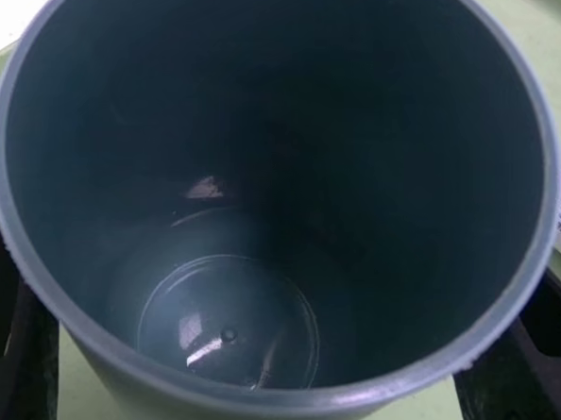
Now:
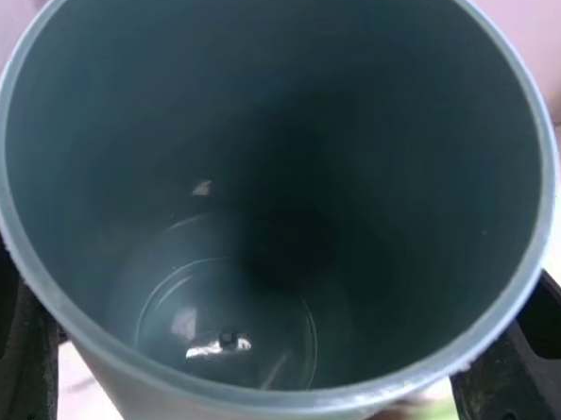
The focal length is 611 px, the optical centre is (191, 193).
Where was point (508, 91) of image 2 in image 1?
on the gripper
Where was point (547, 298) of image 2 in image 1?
on the gripper
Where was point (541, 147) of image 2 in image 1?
on the gripper
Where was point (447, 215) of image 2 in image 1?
on the gripper
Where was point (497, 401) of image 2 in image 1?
on the gripper
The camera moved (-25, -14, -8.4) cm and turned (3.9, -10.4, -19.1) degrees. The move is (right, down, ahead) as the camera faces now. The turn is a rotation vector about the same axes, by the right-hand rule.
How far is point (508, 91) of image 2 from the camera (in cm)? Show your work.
Same point in image 1: it moves with the camera, so can't triangulate
Estimated depth ≈ 8.2 cm
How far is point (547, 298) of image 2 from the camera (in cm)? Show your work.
Same point in image 1: it moves with the camera, so can't triangulate
Estimated depth ≈ 9.5 cm
